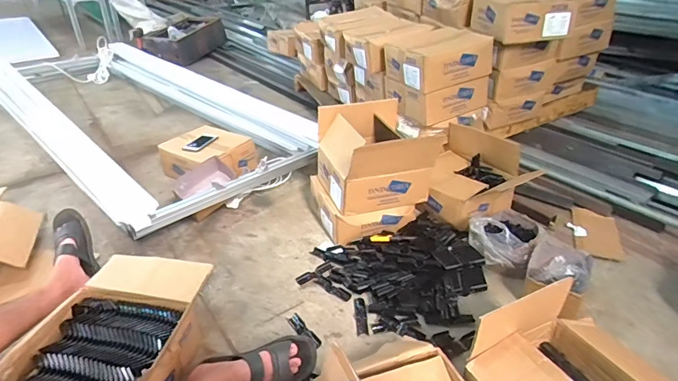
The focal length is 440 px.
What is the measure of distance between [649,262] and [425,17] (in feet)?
4.172

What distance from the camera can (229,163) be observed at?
1.714 meters

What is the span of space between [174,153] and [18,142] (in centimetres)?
104.6

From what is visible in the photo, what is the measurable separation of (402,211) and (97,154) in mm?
1192

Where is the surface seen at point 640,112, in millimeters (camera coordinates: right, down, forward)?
(1605, -414, 2363)

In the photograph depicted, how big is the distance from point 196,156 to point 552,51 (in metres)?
1.462

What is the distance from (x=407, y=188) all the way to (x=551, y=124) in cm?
108.9

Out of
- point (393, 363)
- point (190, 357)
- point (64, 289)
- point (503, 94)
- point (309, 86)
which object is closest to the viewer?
point (393, 363)

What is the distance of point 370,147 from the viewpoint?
4.166ft

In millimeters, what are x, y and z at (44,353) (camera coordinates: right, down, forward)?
(-671, 371, 1011)

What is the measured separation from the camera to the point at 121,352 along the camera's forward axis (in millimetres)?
1011

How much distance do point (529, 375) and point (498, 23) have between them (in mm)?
1279

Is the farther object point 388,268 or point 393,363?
point 388,268

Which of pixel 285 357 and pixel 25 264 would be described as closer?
pixel 285 357

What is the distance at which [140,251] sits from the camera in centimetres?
149.0

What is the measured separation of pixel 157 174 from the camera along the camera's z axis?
1891 mm

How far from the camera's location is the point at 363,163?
1.276m

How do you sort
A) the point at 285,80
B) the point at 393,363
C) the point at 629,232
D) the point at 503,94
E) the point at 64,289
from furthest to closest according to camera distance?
the point at 285,80
the point at 503,94
the point at 629,232
the point at 64,289
the point at 393,363

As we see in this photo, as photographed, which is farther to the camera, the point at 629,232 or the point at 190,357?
the point at 629,232

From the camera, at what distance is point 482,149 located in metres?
1.638

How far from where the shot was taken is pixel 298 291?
1.304m

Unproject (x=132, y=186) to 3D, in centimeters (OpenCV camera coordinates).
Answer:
(-70.0, -1.3, 150.4)

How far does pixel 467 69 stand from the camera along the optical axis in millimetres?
1527
